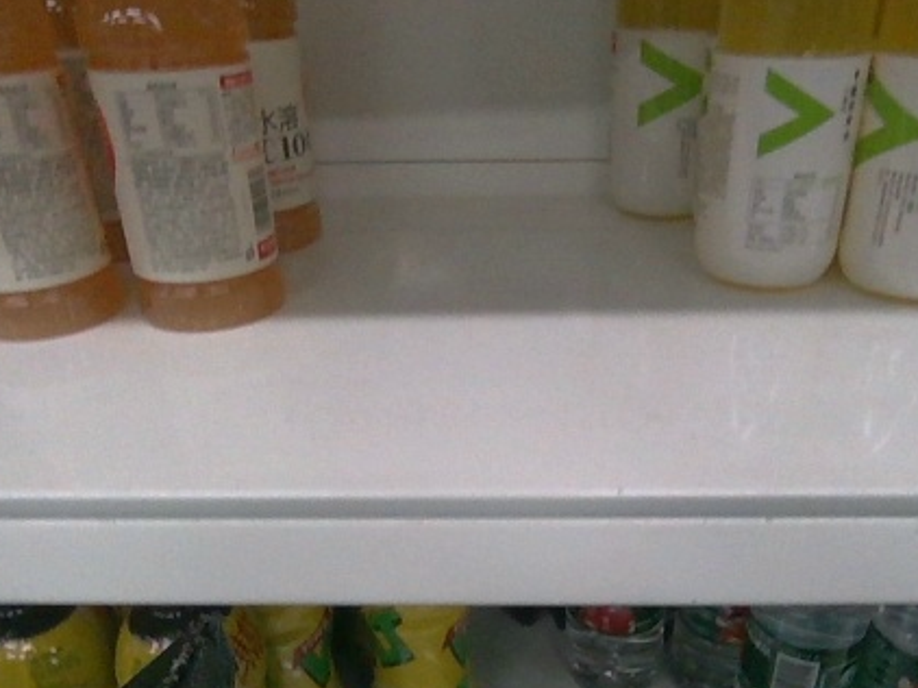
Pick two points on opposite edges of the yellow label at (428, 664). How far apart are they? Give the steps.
Real span ~ 5.1 cm
Edges: (374, 669), (463, 662)
Span in the image = sqrt((463 - 374)**2 + (669 - 662)**2) = 89 px
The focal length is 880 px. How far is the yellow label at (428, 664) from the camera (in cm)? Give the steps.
Depth = focal length * real span / span in the image = 880 * 5.1 / 89 = 50.4 cm
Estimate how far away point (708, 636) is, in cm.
55.2
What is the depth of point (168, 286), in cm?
36.3
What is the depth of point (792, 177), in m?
0.367
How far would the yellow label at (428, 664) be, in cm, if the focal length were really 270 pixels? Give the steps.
Depth = focal length * real span / span in the image = 270 * 5.1 / 89 = 15.5 cm
